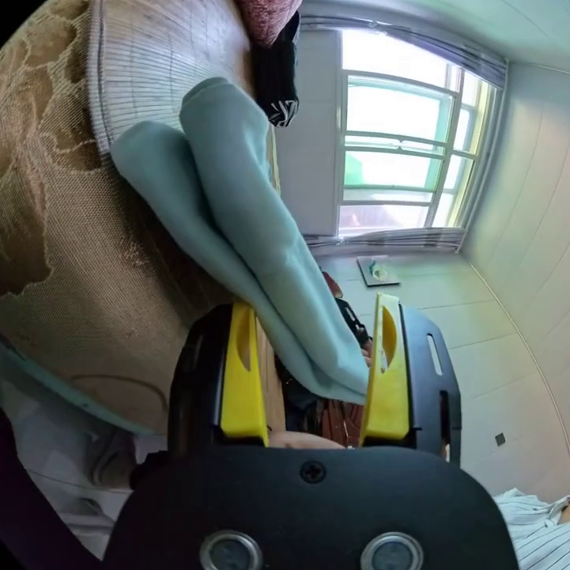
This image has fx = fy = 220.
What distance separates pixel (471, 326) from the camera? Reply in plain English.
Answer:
Looking through the camera, pixel (471, 326) is about 116.2 inches away.
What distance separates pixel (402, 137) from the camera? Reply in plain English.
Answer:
Looking through the camera, pixel (402, 137) is about 125.0 inches away.
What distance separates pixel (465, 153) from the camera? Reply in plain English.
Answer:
Looking through the camera, pixel (465, 153) is about 120.9 inches away.
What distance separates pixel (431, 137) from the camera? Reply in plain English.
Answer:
Looking through the camera, pixel (431, 137) is about 121.1 inches away.
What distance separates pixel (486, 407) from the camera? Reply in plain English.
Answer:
Looking through the camera, pixel (486, 407) is about 77.2 inches away.
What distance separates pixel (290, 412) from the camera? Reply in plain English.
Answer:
Looking through the camera, pixel (290, 412) is about 55.3 inches away.
